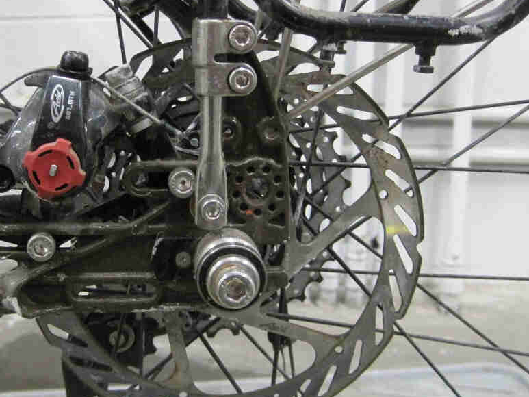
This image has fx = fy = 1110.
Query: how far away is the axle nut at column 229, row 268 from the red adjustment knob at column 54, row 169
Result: 7.8 centimetres.
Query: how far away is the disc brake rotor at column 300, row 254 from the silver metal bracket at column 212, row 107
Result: 8.8 centimetres.
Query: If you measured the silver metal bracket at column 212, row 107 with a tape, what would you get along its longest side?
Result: 7.8 centimetres.
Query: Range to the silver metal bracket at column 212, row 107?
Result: 41.5 centimetres.
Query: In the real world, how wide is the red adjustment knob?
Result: 2.5 centimetres.
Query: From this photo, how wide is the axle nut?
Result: 2.7 centimetres.
